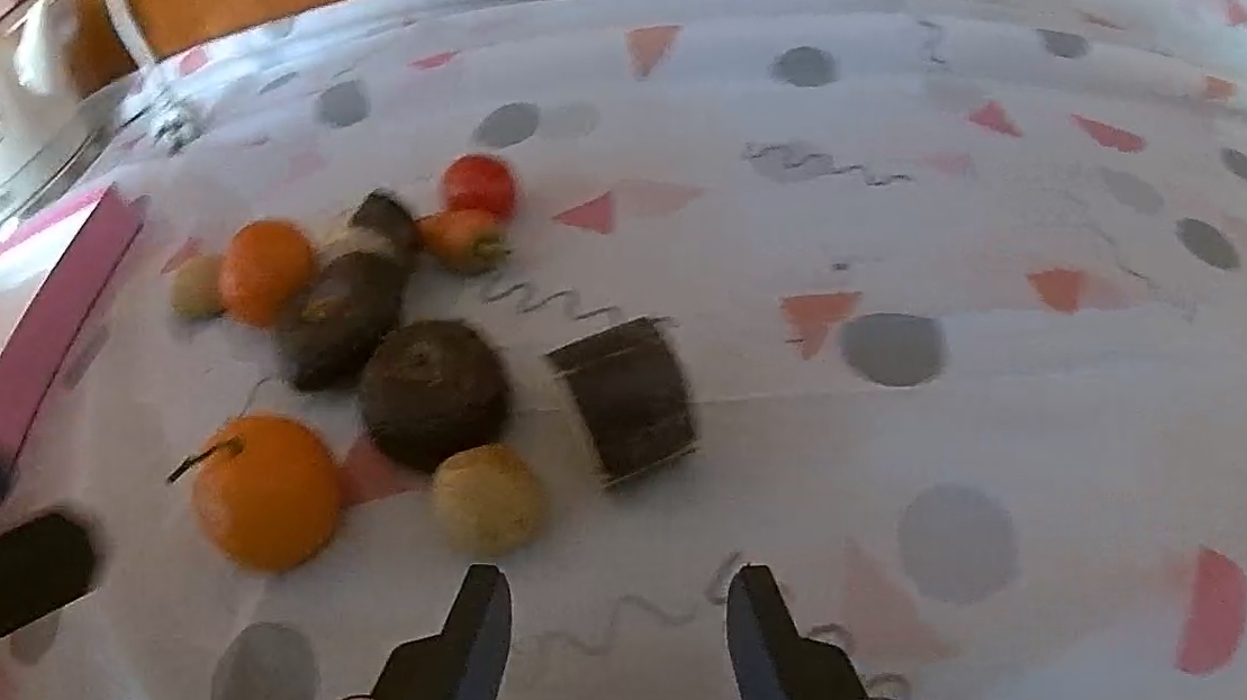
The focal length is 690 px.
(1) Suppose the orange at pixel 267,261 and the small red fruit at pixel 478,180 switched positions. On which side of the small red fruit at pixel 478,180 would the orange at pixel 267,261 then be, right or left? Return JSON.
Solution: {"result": "right"}
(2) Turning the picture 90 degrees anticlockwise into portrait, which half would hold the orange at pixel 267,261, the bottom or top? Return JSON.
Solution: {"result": "bottom"}
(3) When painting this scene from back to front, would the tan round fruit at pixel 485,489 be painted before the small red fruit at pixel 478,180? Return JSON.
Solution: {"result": "no"}
